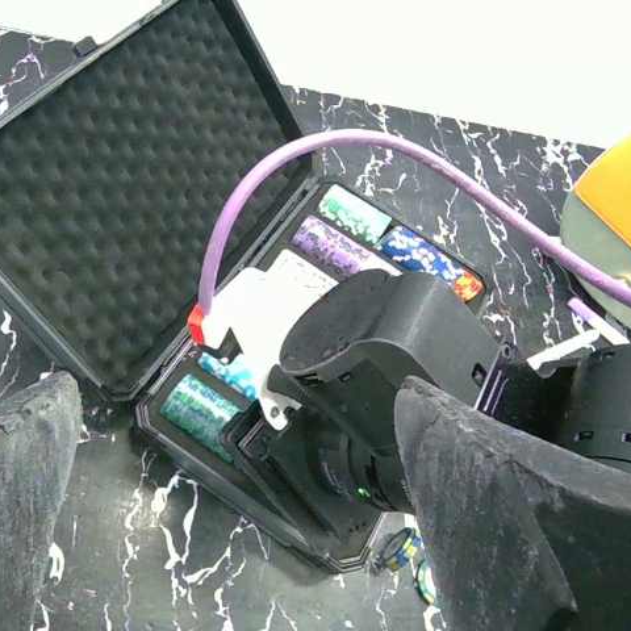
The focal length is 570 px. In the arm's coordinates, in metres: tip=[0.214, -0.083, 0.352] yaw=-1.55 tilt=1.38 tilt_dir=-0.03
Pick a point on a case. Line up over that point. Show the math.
Case: at (71, 200)
Going straight down, the gripper lands at: (143, 545)
Error right in the image ≈ -0.080 m
Error up in the image ≈ 0.226 m
Image right, in the arm's axes = (cos(yaw), sin(yaw)) = (cos(-1.55), sin(-1.55)) = (0.021, -1.000)
Image up, in the arm's axes = (-sin(yaw), cos(yaw)) = (1.000, 0.021)
Move = error right * image right + error up * image up = -0.080 * (0.021, -1.000) + 0.226 * (1.000, 0.021) = (0.224, 0.085) m
Target = tip + move = (0.214, -0.083) + (0.224, 0.085) = (0.438, 0.002) m
Length of the move = sqrt(0.224^2 + 0.085^2) = 0.240 m
Lined up before moving (within 0.02 m)? 0.240 >= 0.02, so no
